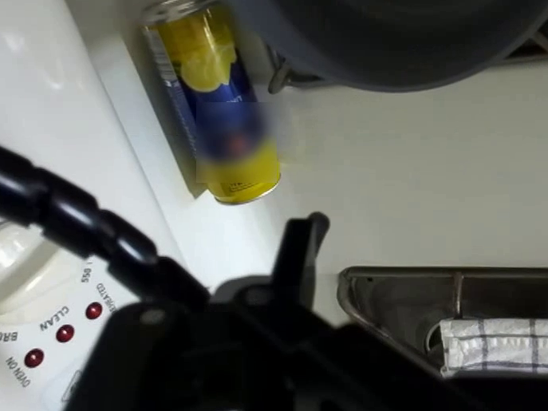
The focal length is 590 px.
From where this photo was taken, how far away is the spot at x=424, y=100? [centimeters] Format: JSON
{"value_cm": 39.7}
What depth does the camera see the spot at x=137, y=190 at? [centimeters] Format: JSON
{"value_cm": 35.8}
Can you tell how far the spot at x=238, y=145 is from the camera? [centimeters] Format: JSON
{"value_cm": 42.2}
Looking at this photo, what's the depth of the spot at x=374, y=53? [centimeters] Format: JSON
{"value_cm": 28.9}
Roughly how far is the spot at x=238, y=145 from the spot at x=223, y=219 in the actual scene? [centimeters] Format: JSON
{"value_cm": 9.6}
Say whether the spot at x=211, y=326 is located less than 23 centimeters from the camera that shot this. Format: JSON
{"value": true}
